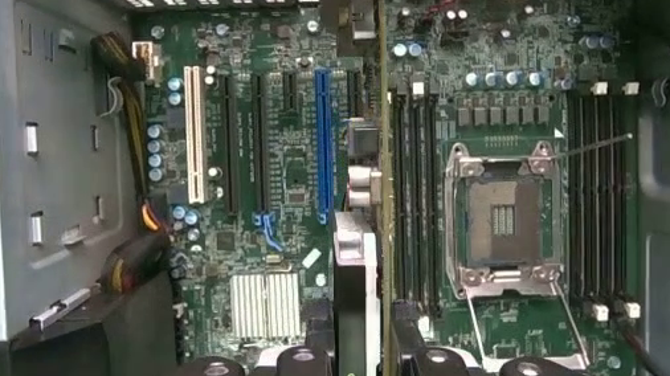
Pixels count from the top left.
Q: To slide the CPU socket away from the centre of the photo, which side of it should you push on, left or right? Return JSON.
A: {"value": "left"}
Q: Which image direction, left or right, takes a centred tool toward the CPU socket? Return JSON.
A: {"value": "right"}
